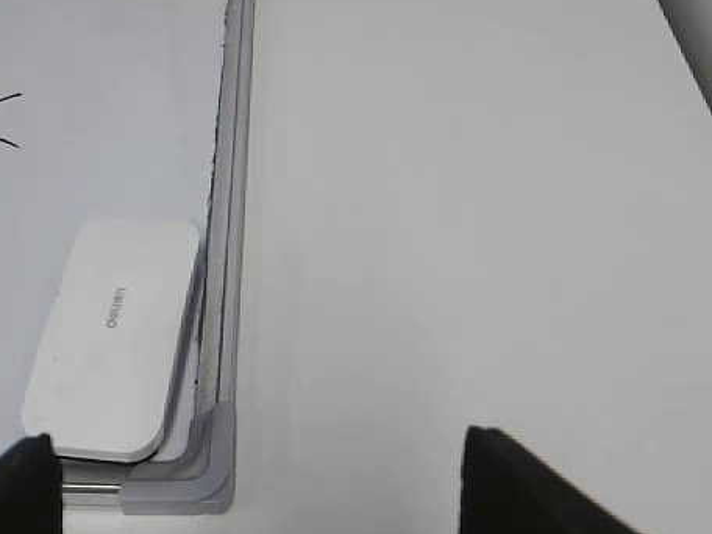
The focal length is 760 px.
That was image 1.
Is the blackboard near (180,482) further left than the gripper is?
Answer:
Yes
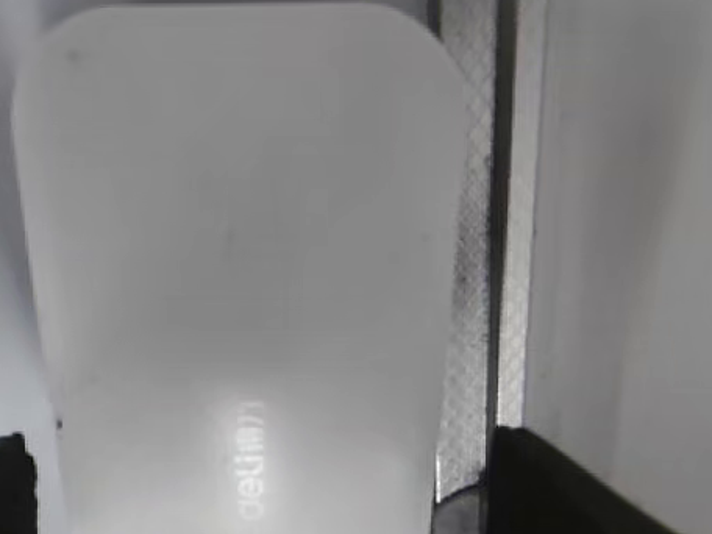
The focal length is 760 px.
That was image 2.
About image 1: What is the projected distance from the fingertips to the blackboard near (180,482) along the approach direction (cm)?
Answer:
17cm
